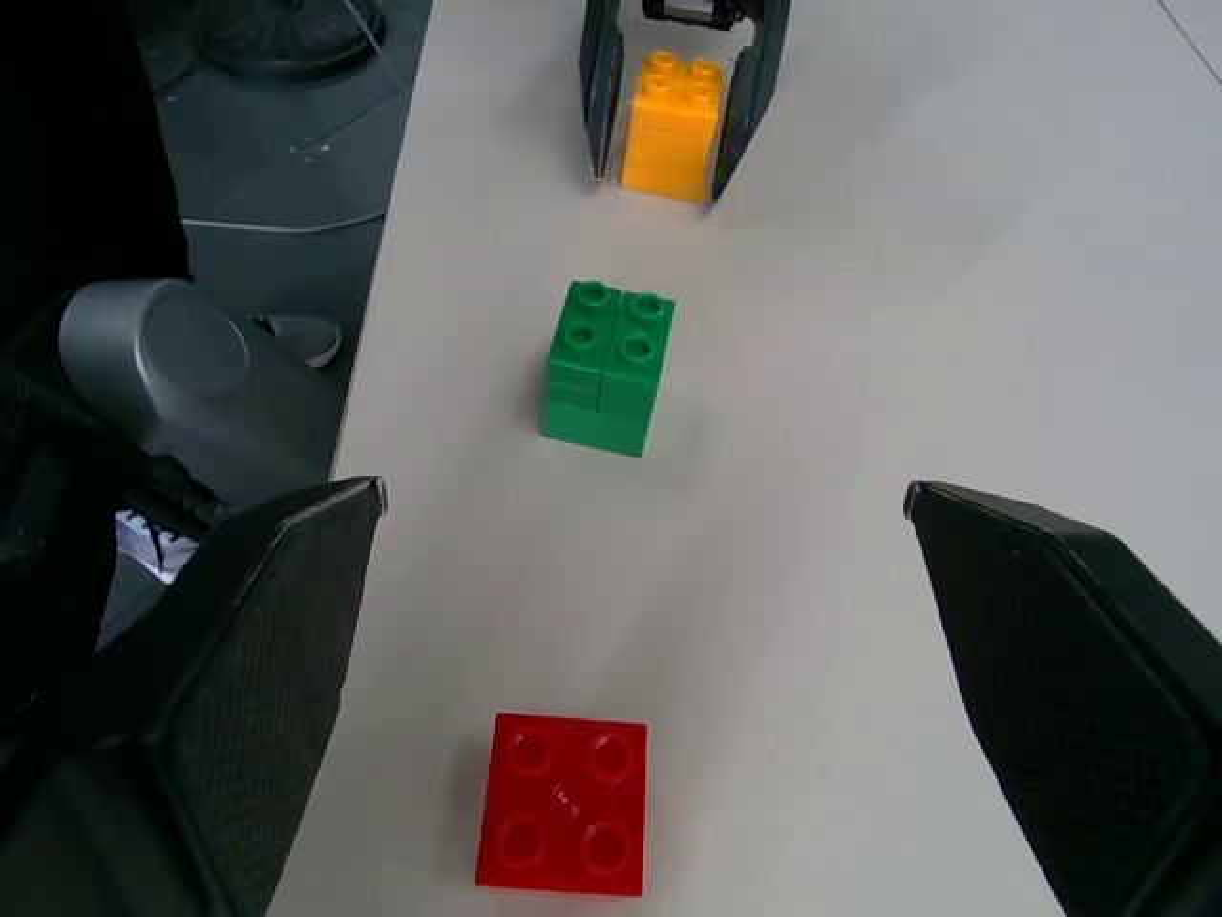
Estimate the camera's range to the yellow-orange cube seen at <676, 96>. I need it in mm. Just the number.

267

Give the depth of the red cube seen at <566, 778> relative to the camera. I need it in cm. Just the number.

14.3

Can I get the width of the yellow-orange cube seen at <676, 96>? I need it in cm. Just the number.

3.1

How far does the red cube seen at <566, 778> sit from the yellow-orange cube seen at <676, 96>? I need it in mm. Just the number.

230

